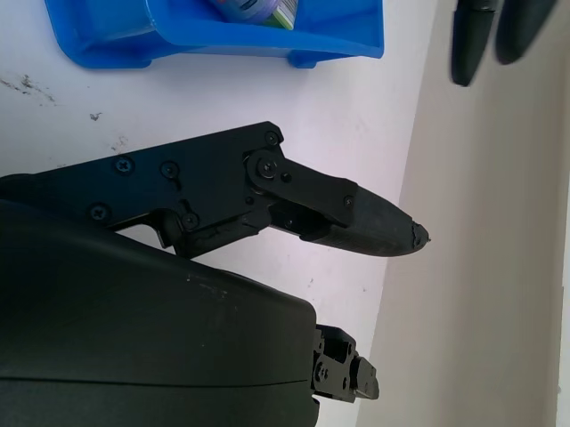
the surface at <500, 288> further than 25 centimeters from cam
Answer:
Yes
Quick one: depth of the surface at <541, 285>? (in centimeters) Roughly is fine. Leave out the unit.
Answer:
45
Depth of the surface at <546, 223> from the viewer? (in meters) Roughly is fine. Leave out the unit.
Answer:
0.47
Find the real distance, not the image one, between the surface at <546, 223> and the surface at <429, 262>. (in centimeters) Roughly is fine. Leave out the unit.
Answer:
16
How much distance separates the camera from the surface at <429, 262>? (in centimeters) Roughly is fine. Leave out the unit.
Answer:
52
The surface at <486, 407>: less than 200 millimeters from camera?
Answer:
No
